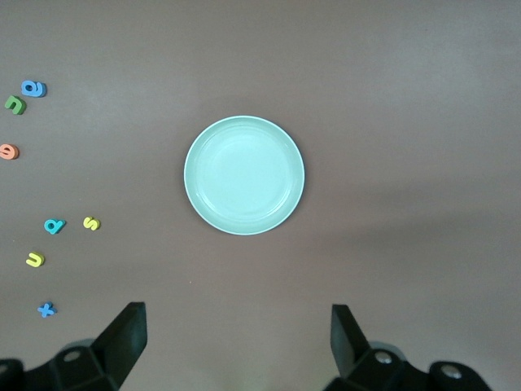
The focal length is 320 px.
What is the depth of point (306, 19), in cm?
49.5
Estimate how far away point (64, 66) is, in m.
0.508
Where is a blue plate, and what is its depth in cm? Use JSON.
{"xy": [242, 164], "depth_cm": 53.7}
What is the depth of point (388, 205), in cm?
55.6
